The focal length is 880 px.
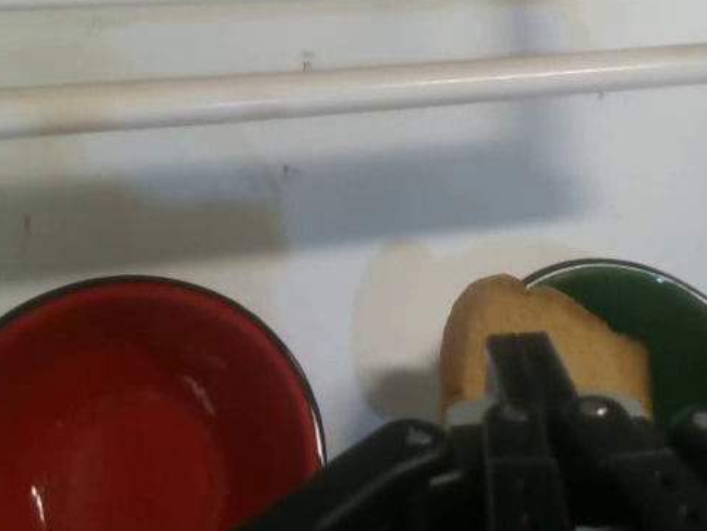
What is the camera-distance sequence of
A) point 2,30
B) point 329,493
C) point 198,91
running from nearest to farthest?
point 329,493 < point 198,91 < point 2,30

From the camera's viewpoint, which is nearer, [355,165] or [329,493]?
[329,493]

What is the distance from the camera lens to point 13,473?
1.306 ft

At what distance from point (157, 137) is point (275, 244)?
0.294 feet

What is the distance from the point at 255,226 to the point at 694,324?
23.4cm

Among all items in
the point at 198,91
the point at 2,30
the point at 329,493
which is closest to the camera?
the point at 329,493

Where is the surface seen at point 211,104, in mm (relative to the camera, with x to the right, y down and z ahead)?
(-56, -64, 352)

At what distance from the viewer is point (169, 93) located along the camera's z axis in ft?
1.142

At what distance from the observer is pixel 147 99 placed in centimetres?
34.5

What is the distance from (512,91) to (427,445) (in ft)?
0.926

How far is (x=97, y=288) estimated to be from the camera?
391 mm

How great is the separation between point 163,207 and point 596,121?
0.278 meters

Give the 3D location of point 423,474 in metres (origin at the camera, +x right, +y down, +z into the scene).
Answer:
(0.010, 0.030, 0.127)

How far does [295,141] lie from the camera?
1.682 ft

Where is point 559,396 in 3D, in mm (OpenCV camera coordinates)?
(33, 21, 144)

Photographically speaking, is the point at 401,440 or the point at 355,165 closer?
the point at 401,440

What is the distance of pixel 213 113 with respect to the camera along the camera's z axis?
0.354m

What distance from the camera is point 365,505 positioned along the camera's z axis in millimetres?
118

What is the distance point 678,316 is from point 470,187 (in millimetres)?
142

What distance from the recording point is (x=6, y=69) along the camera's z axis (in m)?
0.490

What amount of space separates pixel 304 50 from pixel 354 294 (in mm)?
158

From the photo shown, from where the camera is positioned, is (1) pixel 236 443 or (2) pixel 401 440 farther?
(1) pixel 236 443

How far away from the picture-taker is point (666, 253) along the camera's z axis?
1.768 ft
